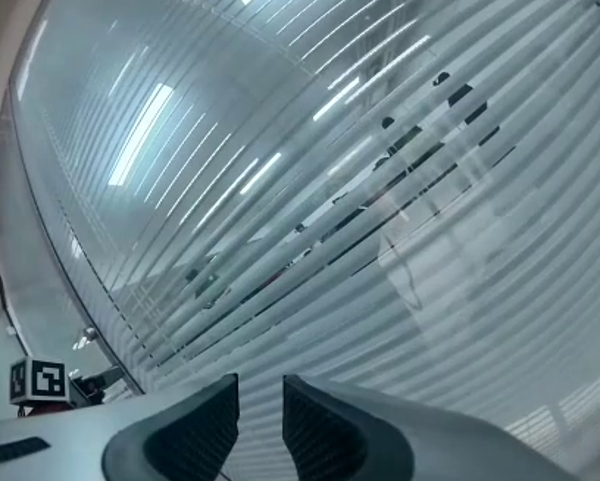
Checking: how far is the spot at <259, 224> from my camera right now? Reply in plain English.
23.8 centimetres.
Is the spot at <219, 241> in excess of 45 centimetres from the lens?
No
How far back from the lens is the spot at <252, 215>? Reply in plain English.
Maybe 23.8 centimetres.
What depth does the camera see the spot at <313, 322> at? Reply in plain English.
It's about 23.8 centimetres away.
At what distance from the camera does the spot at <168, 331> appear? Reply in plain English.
I'd say 29.1 centimetres.
